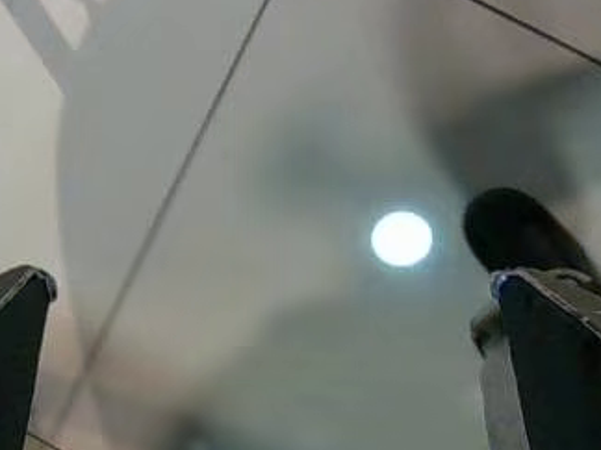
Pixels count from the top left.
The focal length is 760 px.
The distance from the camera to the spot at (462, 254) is 676 millimeters.
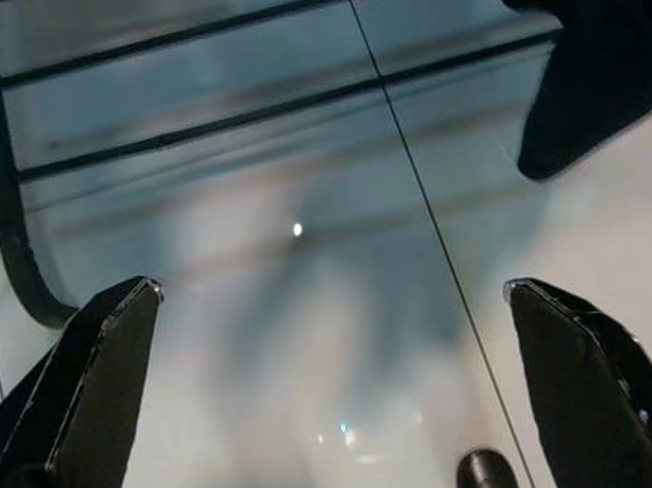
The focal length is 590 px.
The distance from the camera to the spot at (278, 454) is 682 millimeters.
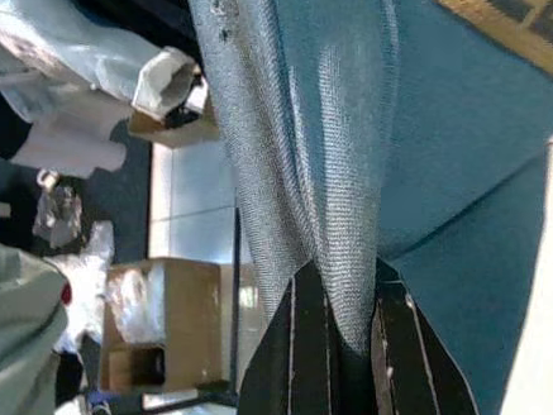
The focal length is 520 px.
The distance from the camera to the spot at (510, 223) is 143 millimeters.
